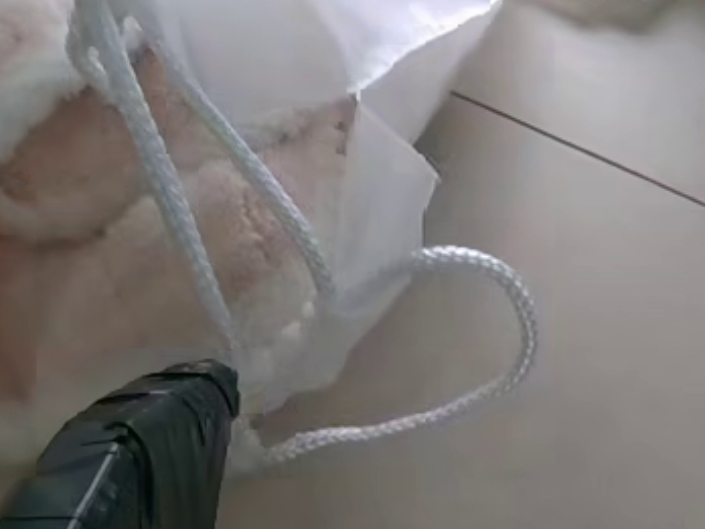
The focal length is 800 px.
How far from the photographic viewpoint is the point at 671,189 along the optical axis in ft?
0.70

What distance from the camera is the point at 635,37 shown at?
26.6 centimetres

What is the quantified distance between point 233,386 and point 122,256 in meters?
0.05

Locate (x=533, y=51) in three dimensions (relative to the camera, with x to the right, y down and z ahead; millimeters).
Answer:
(57, -67, 251)

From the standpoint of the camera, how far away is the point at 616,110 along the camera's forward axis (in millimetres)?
235

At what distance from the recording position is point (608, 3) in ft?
0.91

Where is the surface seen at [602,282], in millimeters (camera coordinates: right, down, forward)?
(59, 4, 183)

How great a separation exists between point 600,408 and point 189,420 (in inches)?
3.87

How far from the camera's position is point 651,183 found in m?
0.21

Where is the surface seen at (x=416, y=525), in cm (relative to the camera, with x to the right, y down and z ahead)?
(1.1, 4.7, 13.9)

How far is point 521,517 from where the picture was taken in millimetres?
140

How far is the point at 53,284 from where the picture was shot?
137mm

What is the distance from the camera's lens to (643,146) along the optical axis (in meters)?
0.22

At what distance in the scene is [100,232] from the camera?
13.9 centimetres
